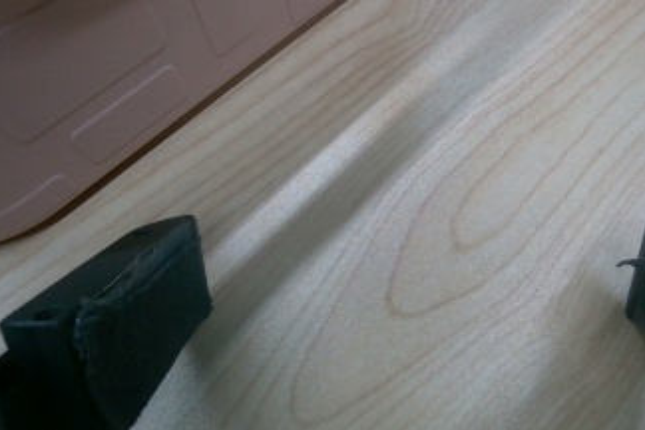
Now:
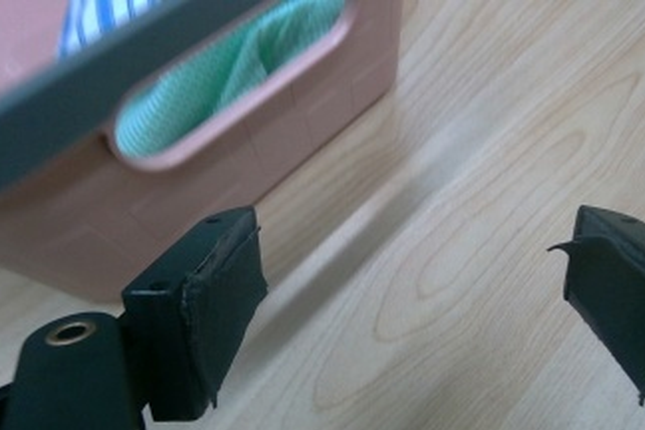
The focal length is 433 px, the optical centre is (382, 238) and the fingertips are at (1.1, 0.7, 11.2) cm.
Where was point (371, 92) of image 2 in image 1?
out of view
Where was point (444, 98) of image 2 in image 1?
out of view
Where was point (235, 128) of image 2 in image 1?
out of view
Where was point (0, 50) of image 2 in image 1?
out of view
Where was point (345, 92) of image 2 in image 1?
out of view
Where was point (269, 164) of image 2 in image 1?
[222, 38]
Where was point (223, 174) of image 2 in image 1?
[139, 37]
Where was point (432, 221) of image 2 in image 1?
[472, 138]
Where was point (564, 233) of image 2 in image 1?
out of view
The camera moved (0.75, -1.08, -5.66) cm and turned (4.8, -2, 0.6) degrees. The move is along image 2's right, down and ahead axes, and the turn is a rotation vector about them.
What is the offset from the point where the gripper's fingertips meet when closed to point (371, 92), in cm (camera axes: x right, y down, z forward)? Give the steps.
Match in image 1: out of view, so can't triangulate
Estimated depth ≈ 18.9 cm
Right of the camera = (x − centre x) × depth / focal length = (371 − 382) × 18.9 / 433 = -0.5 cm
Down from the camera = (y − centre y) × depth / focal length = (92 − 238) × 18.9 / 433 = -6.4 cm
From the fingertips = (right, down, depth) − fingertips = (-0.5, -6.4, 18.9) − (1.1, 0.7, 11.2) = (-1.6, -7.1, 7.7) cm
Would the fingertips close on that exact spot? no
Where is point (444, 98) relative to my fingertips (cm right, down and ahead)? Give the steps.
Match in image 1: out of view, so can't triangulate
Estimated depth ≈ 20.0 cm
Right of the camera = (x − centre x) × depth / focal length = (444 − 382) × 20.0 / 433 = 2.9 cm
Down from the camera = (y − centre y) × depth / focal length = (98 − 238) × 20.0 / 433 = -6.5 cm
From the fingertips = (right, down, depth) − fingertips = (2.9, -6.5, 20.0) − (1.1, 0.7, 11.2) = (1.8, -7.2, 8.8) cm
Would the fingertips close on that exact spot? no
